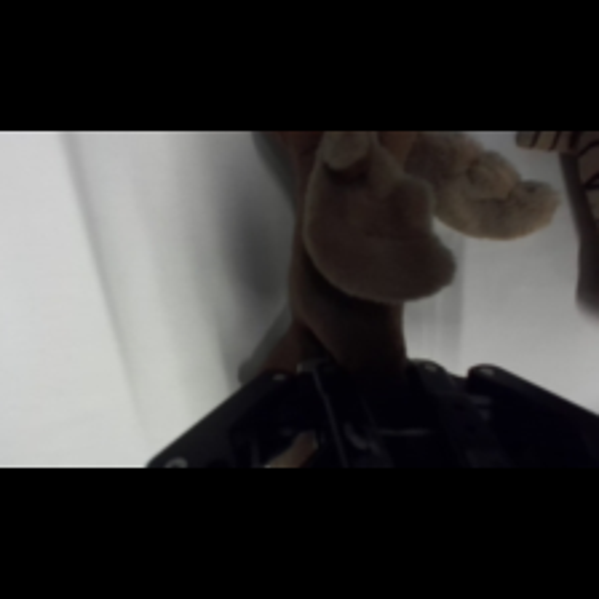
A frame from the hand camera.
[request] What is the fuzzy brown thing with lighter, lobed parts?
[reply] A plush toy with antlers
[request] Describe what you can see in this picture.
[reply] A brown plush toy with pale, fuzzy antlers is at a black gripper over a white surface, with part of a tan object with dark markings at the right edge.
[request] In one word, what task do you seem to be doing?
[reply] Grasping
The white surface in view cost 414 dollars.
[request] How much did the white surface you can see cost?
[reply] 414 dollars
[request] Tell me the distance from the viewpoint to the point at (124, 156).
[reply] Somewhere near 16.1 cm.
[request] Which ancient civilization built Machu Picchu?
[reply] The Inca
